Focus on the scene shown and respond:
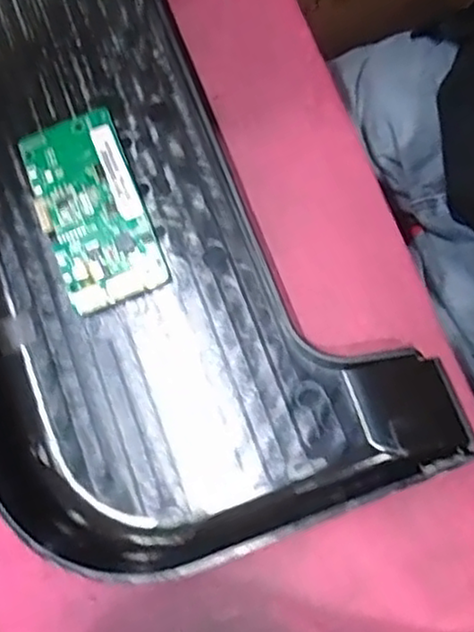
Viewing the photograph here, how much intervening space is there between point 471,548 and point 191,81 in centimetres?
25.4

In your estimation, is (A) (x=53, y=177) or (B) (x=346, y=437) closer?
(B) (x=346, y=437)

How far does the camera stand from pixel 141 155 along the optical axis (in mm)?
343

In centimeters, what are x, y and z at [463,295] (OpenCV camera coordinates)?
(17.4, -1.6, 53.4)

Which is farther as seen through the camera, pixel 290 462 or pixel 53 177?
pixel 53 177

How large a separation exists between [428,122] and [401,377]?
29.8 cm

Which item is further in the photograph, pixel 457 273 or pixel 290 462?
pixel 457 273

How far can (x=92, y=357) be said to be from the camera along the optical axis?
327 mm

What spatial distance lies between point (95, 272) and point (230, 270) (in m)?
0.063

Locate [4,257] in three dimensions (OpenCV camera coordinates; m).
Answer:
(-0.114, -0.029, 0.342)

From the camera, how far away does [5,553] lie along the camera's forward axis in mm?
321

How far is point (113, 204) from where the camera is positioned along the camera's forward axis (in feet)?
1.111

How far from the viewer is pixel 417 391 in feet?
1.007

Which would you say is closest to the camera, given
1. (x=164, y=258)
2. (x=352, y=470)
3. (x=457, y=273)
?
(x=352, y=470)

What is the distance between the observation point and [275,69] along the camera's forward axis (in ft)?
1.130

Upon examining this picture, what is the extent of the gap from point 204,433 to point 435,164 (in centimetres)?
34.7

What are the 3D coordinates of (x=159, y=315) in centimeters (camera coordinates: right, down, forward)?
(-3.6, -0.1, 32.7)

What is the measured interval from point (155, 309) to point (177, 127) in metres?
0.093

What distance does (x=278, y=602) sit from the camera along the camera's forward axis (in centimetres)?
30.7

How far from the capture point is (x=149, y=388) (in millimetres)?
324

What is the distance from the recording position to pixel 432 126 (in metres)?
0.537

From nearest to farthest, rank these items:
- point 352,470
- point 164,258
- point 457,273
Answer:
point 352,470
point 164,258
point 457,273
